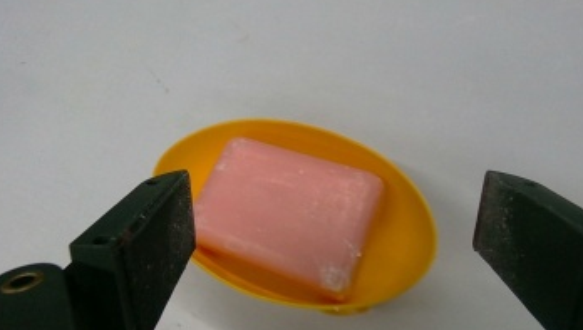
Does the surface at (71, 19) or the dish at pixel (406, 237) sit farther from the camera? It may not be in the frame, in which case answer "none".
the surface at (71, 19)

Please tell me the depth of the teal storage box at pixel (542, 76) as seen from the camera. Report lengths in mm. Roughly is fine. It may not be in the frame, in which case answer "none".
none

How far from the surface at (225, 226) is the surface at (143, 30), in mm? Roughly is fine.
roughly 237 millimetres

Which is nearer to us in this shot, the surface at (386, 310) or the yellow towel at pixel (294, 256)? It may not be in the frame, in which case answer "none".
none

What depth would a depth sensor at the camera report for the surface at (139, 108), in mm? Roughly is fine.
roughly 276 millimetres

